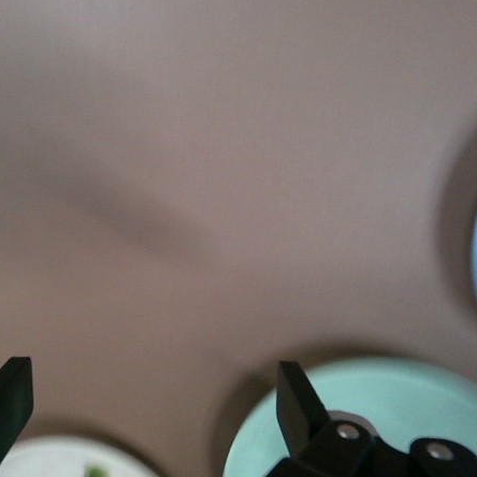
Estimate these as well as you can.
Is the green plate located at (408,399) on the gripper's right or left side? right
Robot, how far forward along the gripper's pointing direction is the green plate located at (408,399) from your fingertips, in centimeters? 10.0
